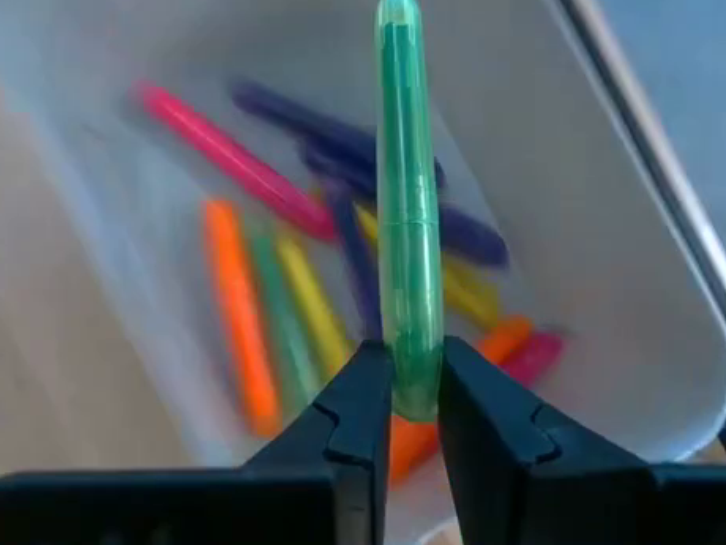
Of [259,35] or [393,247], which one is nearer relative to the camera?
[393,247]

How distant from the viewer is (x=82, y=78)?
0.648 feet

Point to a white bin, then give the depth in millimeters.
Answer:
(674, 365), 147 millimeters

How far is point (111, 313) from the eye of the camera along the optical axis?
189 millimetres

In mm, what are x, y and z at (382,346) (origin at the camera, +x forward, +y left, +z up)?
(99, -4, -14)

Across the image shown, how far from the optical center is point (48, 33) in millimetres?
198

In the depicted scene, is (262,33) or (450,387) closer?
(450,387)

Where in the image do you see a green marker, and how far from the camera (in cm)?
(403, 191), 9.7 cm

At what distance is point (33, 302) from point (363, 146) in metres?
0.136

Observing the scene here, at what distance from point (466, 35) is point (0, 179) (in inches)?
7.00

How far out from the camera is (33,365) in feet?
0.604

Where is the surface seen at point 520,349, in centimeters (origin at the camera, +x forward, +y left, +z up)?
(19.8, -6.1, -3.0)

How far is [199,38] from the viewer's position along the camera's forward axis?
0.204 meters

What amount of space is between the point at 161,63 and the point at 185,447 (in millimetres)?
148

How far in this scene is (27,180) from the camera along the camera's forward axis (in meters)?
0.191

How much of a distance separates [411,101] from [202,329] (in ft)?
0.420

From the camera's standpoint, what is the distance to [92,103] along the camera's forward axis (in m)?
0.197

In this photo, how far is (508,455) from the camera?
0.061 m
